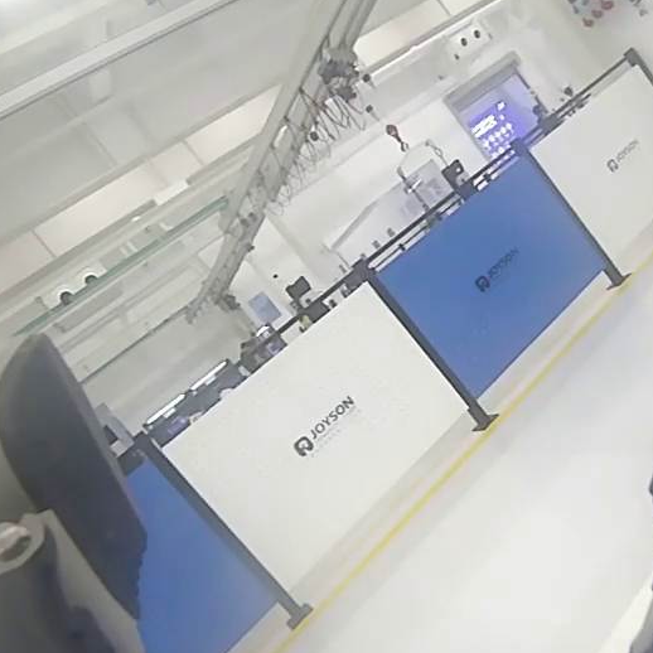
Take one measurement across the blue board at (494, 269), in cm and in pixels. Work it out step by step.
True size ~ 78.5 cm
Endpoints: (451, 216), (544, 329)
Size in the image = sqrt((544 - 451)**2 + (329 - 216)**2) = 146 px
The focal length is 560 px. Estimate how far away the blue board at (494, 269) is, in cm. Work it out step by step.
Distance = focal length * true size / size in the image = 560 * 78.5 / 146 = 301.1 cm
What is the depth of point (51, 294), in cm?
426.6
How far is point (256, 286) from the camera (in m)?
4.59
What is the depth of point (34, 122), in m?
3.70
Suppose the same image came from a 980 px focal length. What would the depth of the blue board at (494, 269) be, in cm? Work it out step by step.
Distance = focal length * true size / size in the image = 980 * 78.5 / 146 = 526.9 cm
